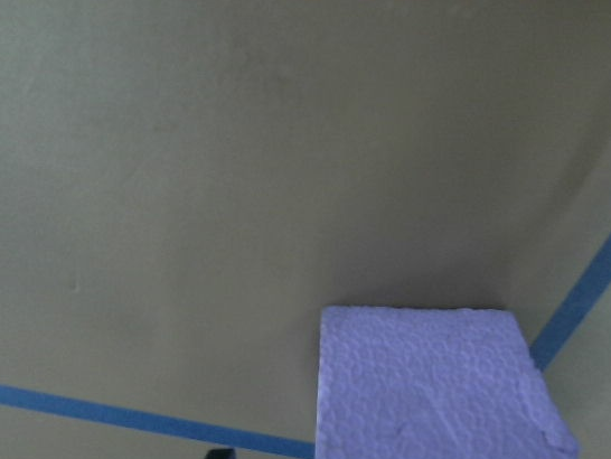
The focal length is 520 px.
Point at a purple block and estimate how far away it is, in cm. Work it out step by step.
Location: (431, 434)
Edge pixels: (317, 421), (563, 421)
Apparent size = 563 - 317 = 246 px
True size ~ 5.9 cm
Distance = focal length * true size / apparent size = 520 * 5.9 / 246 = 12.5 cm
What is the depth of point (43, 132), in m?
0.128
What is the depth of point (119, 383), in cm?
17.7
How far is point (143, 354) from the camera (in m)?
0.170
